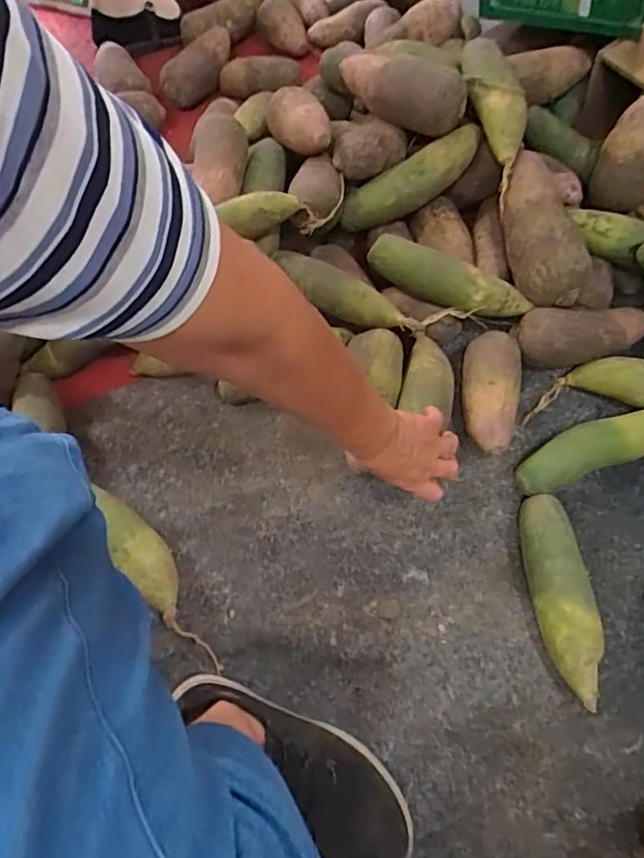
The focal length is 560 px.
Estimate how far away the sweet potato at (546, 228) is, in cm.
67.6
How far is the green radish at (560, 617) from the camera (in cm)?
55.9
